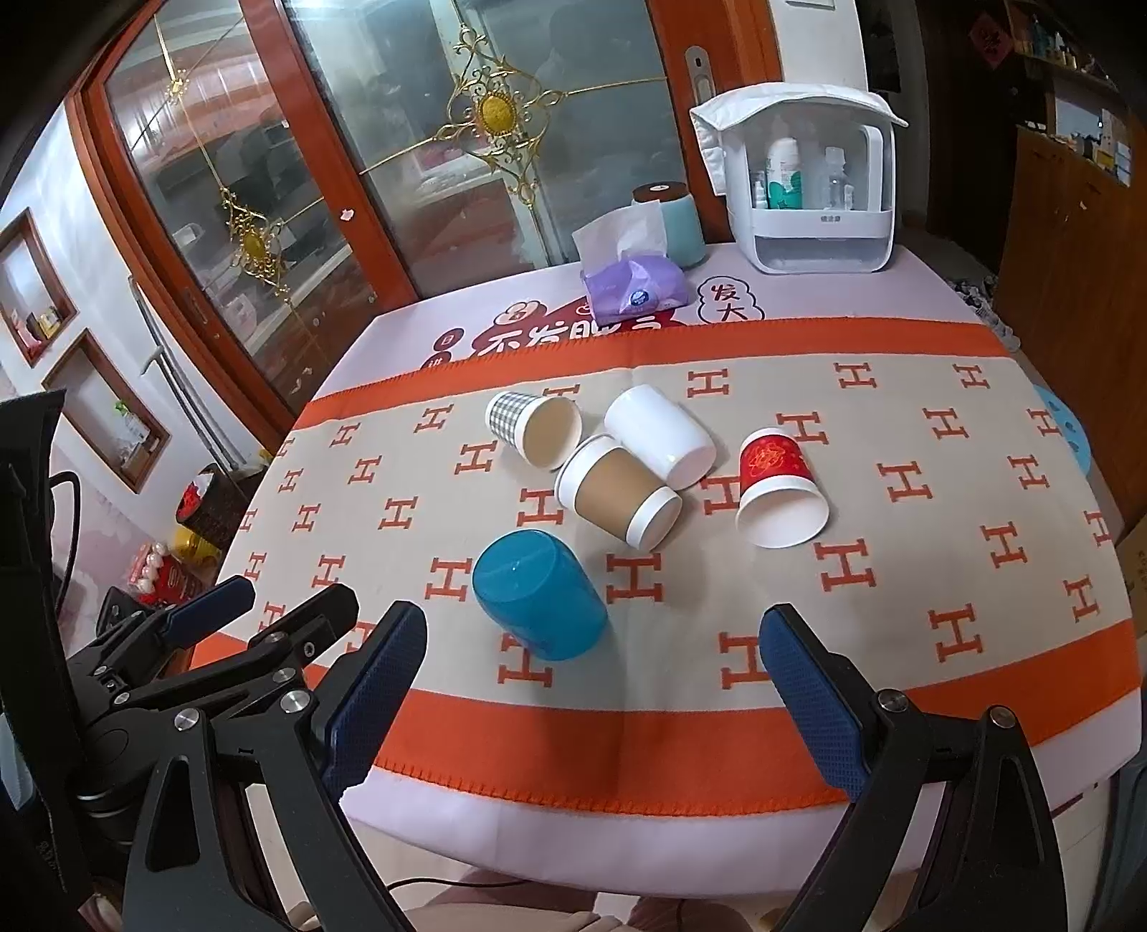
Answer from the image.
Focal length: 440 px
Does the blue plastic cup at 531,583 fail to be farther from the camera than the white cup at 654,429? yes
If a grayscale depth render shows close things white and distant things black, which would be whiter, the white cup at 654,429 or the blue plastic cup at 531,583? the blue plastic cup
If you numbered the blue plastic cup at 531,583 and the red cup at 782,509 from right to left, which would get number 1: the red cup at 782,509 or the blue plastic cup at 531,583? the red cup
After rotating the photo 90 degrees clockwise, is the blue plastic cup at 531,583 higher or lower than the red cup at 782,509? higher
